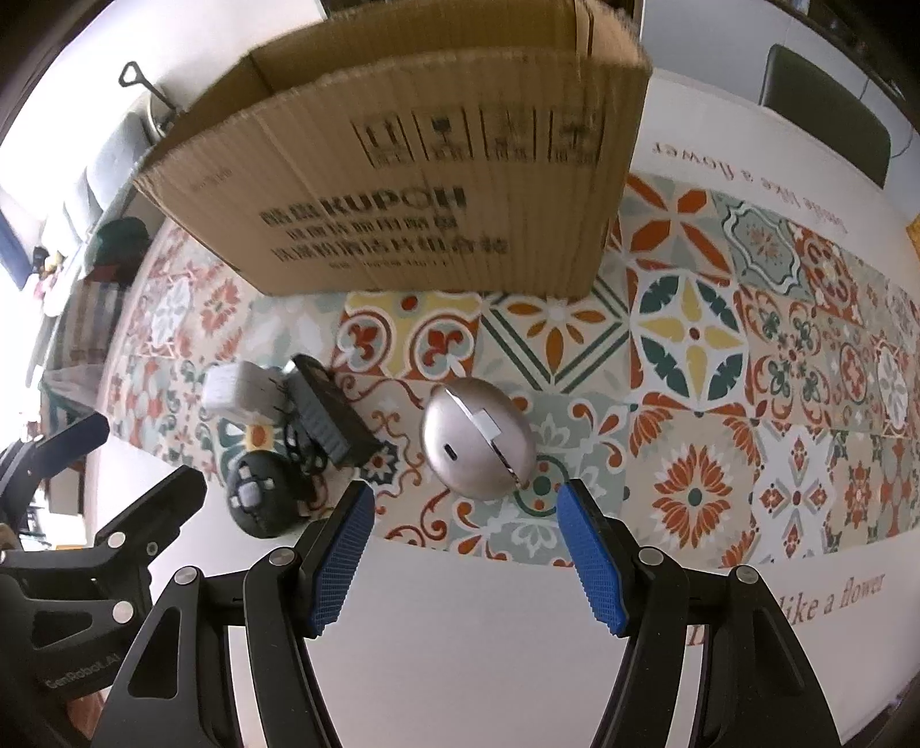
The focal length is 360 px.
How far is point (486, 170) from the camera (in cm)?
10.9
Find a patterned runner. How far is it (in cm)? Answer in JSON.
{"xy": [719, 374], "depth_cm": 17.8}
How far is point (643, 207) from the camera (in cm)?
21.4
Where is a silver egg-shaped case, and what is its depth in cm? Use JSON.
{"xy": [474, 441], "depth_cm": 16.0}
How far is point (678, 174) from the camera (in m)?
0.220
